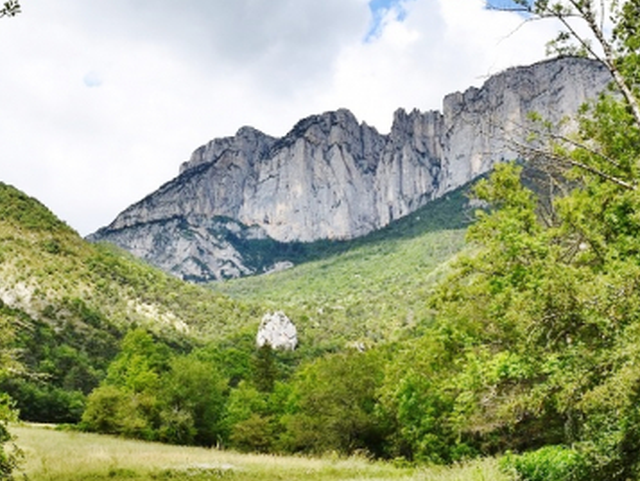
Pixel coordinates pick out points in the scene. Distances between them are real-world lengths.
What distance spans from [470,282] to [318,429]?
2537cm

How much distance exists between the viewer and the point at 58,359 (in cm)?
7177

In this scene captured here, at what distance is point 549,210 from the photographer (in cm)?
2066

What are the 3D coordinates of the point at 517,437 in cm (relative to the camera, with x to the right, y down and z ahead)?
(734, 715, 2492)

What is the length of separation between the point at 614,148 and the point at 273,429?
36788 millimetres

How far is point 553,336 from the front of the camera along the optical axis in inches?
490

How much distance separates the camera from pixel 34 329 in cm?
7303

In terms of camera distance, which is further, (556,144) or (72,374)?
(72,374)

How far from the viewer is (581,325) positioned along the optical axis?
12193 mm

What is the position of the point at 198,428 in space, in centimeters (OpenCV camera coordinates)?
(-934, 1438, 5406)

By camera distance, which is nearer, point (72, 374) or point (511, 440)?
point (511, 440)

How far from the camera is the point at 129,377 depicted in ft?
183

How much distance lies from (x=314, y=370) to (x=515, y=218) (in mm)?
37161

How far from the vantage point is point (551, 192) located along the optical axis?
65.4ft

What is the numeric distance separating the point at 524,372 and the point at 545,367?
210cm

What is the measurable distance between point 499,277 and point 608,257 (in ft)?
17.7

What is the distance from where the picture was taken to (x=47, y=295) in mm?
78050

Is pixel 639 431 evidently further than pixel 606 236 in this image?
No

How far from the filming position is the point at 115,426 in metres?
47.7

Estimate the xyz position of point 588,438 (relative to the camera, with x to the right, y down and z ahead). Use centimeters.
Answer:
(498, 360, 1236)

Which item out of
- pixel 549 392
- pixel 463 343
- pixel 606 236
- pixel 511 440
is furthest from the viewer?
pixel 511 440

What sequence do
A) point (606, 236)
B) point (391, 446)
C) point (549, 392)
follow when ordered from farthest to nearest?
point (391, 446)
point (606, 236)
point (549, 392)

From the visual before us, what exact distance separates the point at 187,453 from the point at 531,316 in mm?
27404
